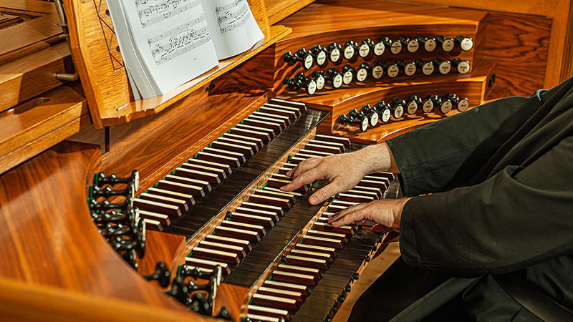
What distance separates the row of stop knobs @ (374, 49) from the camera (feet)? That's 6.2 ft.
